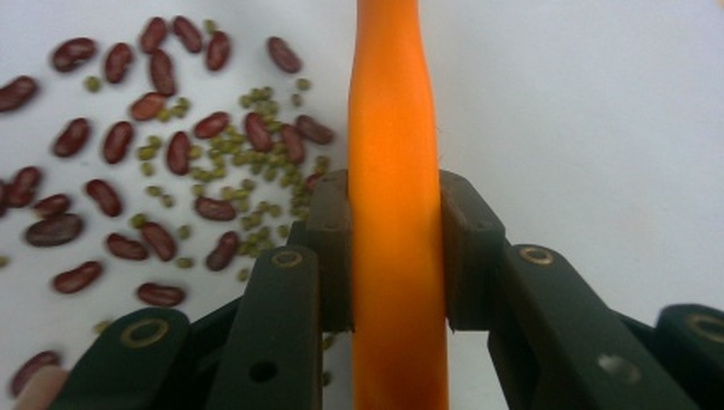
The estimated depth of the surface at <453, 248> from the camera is 81 mm.
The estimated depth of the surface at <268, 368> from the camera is 50 mm.
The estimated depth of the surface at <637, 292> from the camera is 172 mm.
